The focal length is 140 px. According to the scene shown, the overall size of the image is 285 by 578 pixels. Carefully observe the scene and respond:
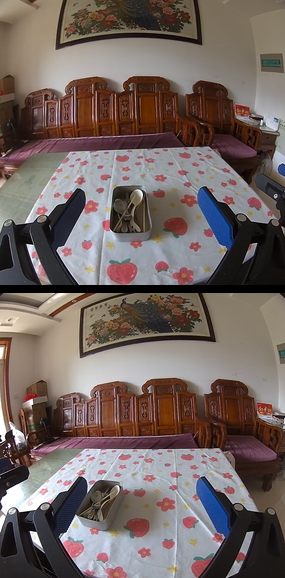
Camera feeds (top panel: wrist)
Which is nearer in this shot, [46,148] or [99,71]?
[46,148]

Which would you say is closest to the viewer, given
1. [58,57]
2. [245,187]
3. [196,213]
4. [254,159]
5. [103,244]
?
[103,244]

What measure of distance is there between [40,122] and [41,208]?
58.27 inches

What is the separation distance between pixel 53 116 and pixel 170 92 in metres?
1.425

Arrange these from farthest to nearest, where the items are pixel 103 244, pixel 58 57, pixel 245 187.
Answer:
pixel 58 57
pixel 245 187
pixel 103 244

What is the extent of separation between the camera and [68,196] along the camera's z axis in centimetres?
50.1

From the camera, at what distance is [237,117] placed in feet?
5.129

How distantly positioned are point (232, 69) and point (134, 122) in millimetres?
1548

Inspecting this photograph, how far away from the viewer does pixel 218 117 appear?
1.552 meters

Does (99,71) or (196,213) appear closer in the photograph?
(196,213)

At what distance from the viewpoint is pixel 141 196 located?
1.592 feet

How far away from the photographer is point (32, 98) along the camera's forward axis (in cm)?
136.5

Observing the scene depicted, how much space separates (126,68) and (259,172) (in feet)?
6.708

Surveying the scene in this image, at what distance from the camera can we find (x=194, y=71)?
1453mm

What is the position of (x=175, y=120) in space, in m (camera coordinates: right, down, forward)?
(0.377, -0.249, 1.536)

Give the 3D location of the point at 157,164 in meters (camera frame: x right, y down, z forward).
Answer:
(0.082, 0.121, 0.746)

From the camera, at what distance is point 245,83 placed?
4.930ft

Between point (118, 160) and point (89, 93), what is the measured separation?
103.2 centimetres

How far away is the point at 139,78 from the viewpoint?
1.430 m

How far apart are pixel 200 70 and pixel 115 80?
3.352 feet

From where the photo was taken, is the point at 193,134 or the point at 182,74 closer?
the point at 193,134

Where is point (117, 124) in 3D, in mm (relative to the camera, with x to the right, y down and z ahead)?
(-271, -203, 1504)

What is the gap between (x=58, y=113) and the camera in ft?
4.735
